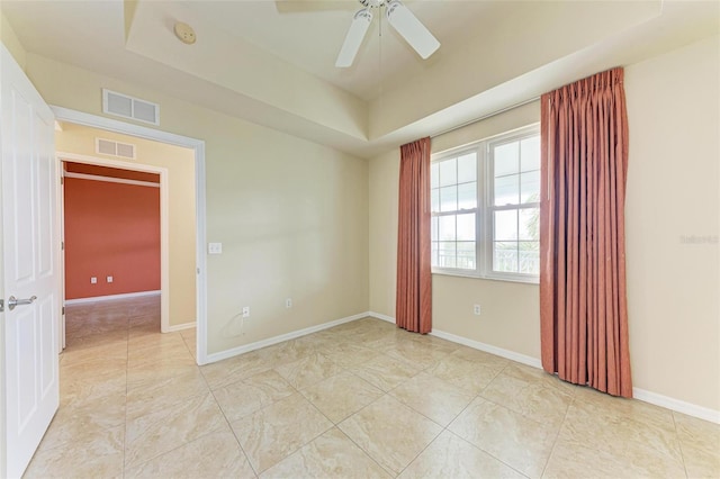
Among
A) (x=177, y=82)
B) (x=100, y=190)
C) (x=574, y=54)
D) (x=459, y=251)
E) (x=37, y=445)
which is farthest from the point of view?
(x=100, y=190)

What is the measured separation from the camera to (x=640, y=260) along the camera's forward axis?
6.61 feet

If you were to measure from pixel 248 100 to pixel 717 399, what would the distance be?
14.1ft

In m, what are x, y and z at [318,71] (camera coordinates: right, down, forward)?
(-0.46, -1.87, 2.92)

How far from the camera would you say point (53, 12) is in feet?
5.35

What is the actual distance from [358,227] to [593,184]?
283cm

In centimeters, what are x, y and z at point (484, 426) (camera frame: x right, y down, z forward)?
(82, 124, 174)

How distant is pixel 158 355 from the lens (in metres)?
2.85

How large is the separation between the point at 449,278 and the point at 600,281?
56.7 inches

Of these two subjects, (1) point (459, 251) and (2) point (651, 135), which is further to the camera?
(1) point (459, 251)

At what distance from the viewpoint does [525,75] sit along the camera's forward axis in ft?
6.98

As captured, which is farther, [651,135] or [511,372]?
[511,372]

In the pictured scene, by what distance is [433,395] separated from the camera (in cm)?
210

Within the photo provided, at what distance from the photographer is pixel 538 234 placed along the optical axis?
2574mm

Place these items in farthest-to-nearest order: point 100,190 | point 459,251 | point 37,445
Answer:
point 100,190 > point 459,251 > point 37,445

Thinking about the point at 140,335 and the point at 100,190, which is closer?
the point at 140,335

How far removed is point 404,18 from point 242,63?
158cm

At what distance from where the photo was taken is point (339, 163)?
391cm

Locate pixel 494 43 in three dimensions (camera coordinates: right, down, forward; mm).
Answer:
(1160, -1695, 2270)

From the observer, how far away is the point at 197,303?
2688 mm

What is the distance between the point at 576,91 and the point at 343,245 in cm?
305

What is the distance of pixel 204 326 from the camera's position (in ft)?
8.79

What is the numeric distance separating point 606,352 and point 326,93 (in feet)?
12.0
